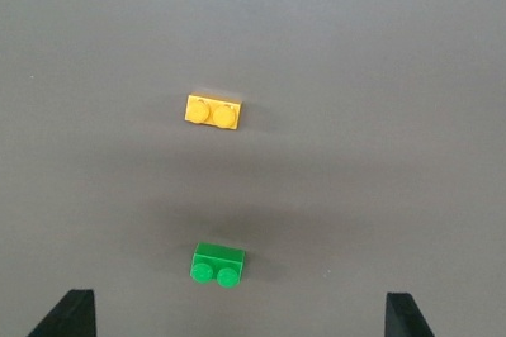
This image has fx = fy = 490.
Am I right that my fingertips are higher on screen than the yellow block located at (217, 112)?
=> No.
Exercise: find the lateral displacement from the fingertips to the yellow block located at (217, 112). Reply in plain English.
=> The sideways correction needed to align the end effector with the yellow block located at (217, 112) is 5.7 centimetres to the left.
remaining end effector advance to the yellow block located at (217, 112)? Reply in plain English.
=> The approach depth from the fingertips to the yellow block located at (217, 112) is about 41.6 centimetres.
